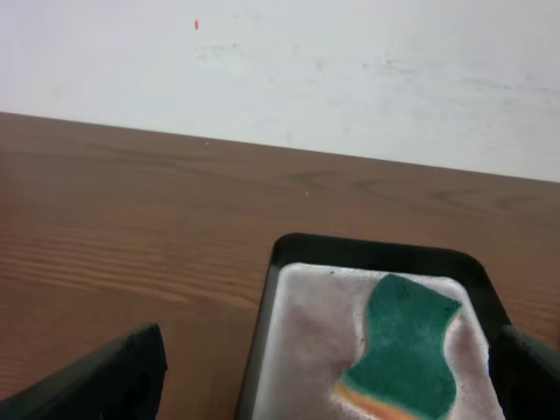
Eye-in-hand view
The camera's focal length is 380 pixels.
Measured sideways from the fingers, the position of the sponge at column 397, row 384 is 4cm to the right.
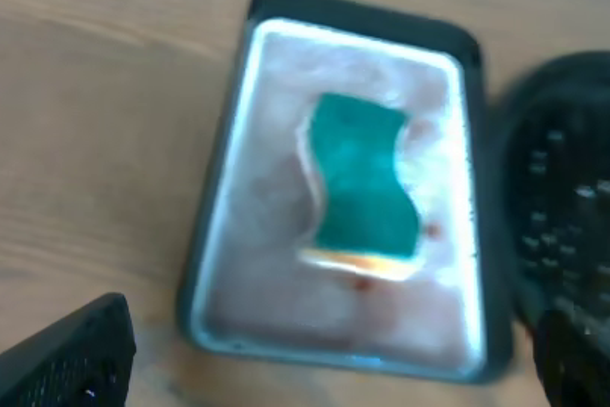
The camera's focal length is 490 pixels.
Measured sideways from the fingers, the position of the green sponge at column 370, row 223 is 2cm to the right.
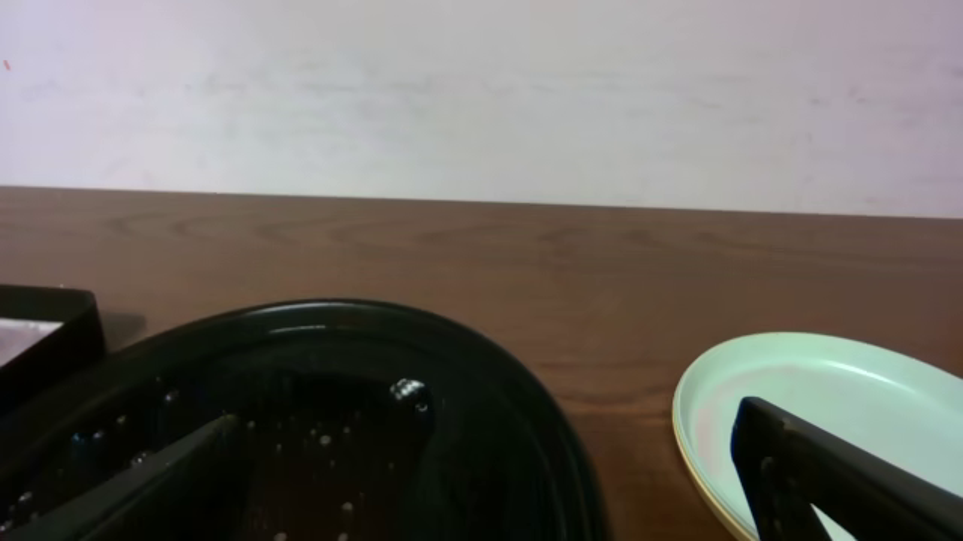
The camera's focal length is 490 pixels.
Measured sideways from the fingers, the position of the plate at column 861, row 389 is 25cm to the right.
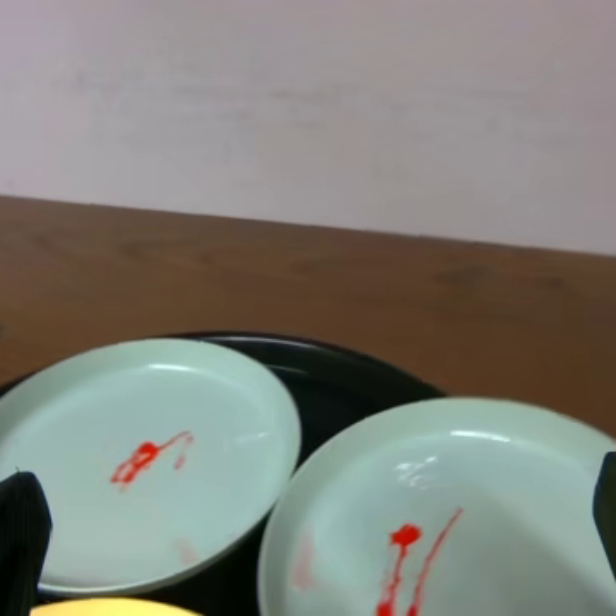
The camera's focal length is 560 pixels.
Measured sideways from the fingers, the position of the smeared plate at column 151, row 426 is 9cm to the left.
